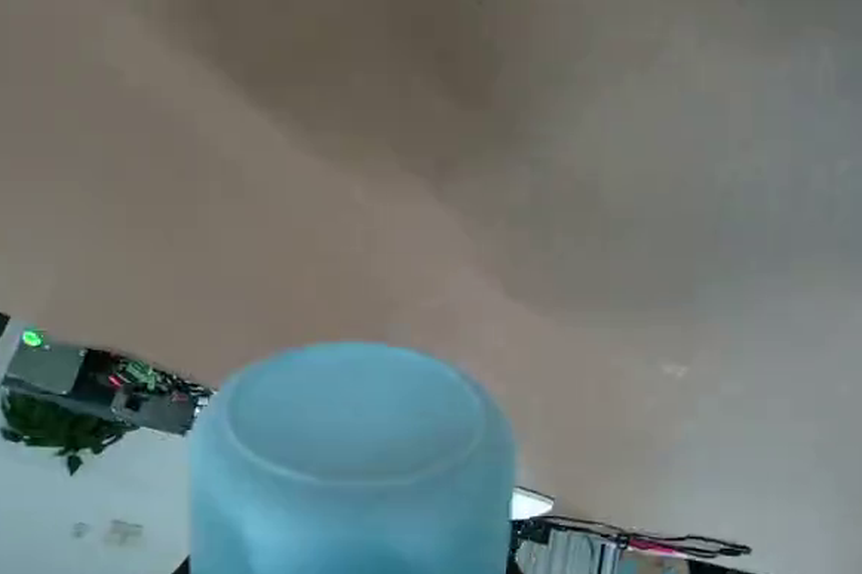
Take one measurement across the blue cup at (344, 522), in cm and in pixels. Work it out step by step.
True size: about 4.9 cm
Edge pixels: (192, 522), (508, 522)
Size in pixels = 508 - 192 = 316 px
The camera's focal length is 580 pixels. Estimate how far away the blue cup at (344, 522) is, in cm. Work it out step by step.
Depth = focal length * true size / size in pixels = 580 * 4.9 / 316 = 9.0 cm
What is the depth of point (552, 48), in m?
0.10
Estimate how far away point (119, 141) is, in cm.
17.5
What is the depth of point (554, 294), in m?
0.20
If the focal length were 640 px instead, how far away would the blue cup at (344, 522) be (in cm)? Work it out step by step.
Depth = focal length * true size / size in pixels = 640 * 4.9 / 316 = 9.9 cm
